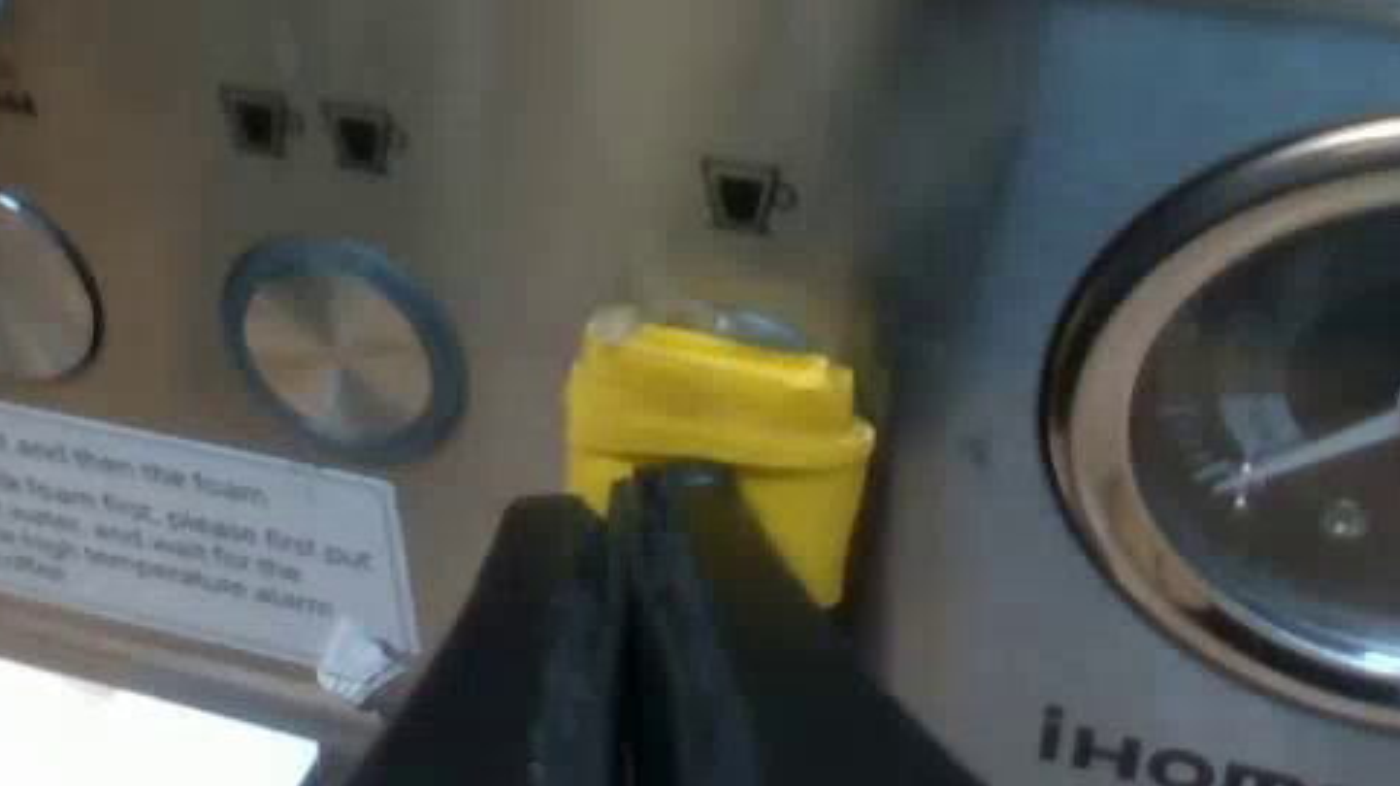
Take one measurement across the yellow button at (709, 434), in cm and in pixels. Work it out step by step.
Real span ≈ 2.3 cm
Opposite edges: (566, 379), (861, 494)
Apparent span = √((861 - 566)² + (494 - 379)²) = 317 px
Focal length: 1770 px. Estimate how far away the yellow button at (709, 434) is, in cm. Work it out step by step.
Distance from the camera = focal length · real span / apparent span = 1770 · 2.3 / 317 = 12.8 cm
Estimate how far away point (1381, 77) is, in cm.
10.7
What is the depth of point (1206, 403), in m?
0.121
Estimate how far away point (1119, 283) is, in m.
0.118
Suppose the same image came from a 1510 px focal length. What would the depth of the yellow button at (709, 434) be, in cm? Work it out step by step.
Distance from the camera = focal length · real span / apparent span = 1510 · 2.3 / 317 = 11.0 cm
